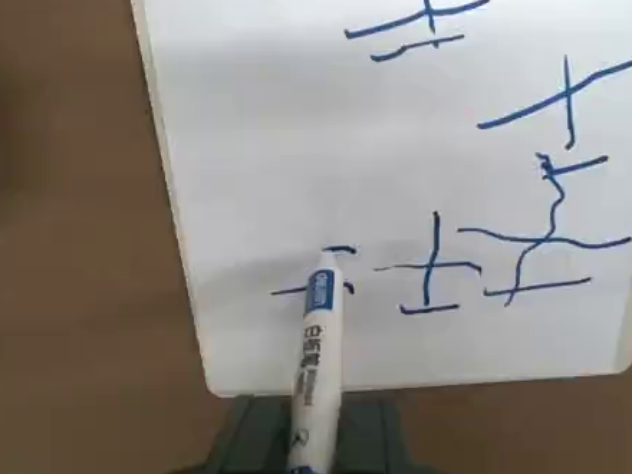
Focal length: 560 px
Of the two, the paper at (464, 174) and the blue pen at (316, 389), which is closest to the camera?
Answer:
the blue pen
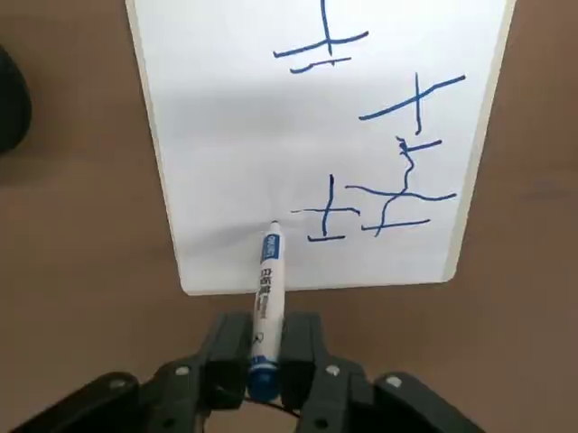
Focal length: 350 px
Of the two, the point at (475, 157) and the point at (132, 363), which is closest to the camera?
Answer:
the point at (475, 157)
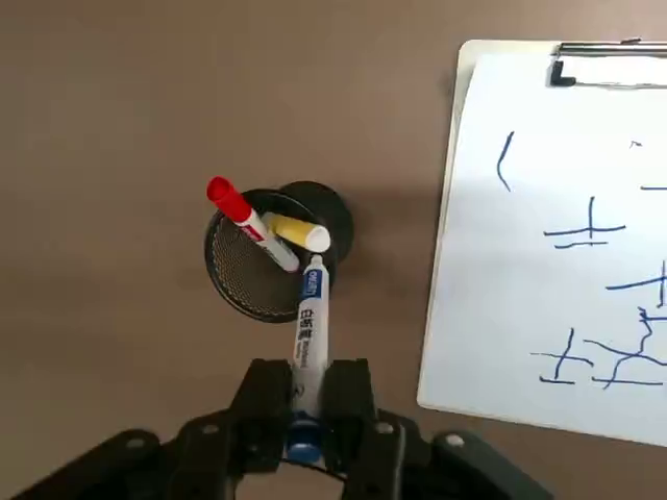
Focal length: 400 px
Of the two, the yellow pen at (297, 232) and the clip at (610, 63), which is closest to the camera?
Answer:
the yellow pen
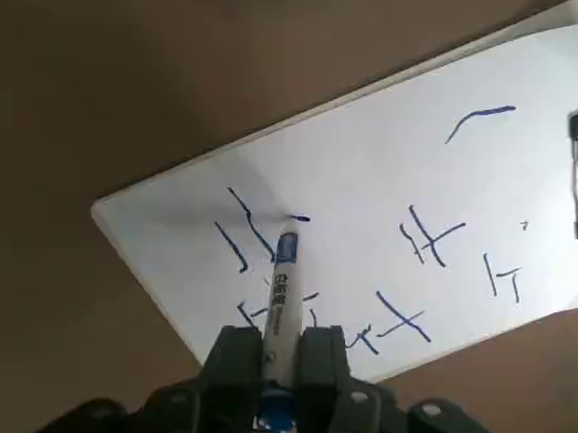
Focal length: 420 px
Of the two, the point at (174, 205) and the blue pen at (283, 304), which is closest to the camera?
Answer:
the blue pen at (283, 304)
